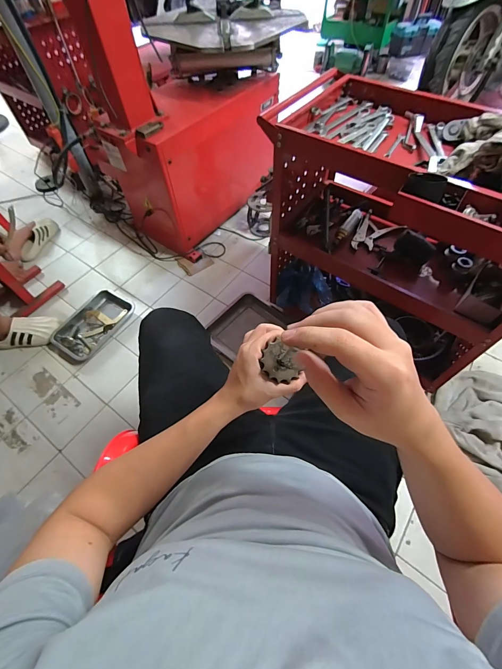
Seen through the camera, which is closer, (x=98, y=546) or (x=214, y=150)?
(x=98, y=546)

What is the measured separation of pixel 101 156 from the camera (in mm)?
1293

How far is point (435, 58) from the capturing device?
1.06m

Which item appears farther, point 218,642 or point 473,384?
point 473,384

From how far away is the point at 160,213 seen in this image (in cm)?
136.5

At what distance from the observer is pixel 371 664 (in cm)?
17.4

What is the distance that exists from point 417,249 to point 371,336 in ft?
2.65

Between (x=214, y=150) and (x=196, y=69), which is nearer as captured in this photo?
(x=196, y=69)

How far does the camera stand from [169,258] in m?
1.43

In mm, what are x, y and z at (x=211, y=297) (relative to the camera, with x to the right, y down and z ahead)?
(-176, -164, 1325)

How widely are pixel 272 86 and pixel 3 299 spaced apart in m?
1.48

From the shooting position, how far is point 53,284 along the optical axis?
1.33m

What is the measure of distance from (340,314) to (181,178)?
1.37m

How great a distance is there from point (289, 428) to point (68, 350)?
1029mm

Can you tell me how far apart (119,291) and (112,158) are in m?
0.53

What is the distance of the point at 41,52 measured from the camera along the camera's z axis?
1241 millimetres

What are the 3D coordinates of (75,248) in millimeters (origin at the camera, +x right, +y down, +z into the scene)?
(-868, -425, 1478)

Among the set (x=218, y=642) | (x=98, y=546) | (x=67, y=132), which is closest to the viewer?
(x=218, y=642)

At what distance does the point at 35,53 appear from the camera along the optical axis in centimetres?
114.4

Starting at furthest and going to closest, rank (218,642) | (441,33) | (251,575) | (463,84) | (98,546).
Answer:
1. (463,84)
2. (441,33)
3. (98,546)
4. (251,575)
5. (218,642)

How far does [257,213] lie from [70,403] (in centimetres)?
118.6

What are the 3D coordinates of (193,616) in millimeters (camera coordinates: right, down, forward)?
(-37, 179, 189)

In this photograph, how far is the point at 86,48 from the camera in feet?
2.78
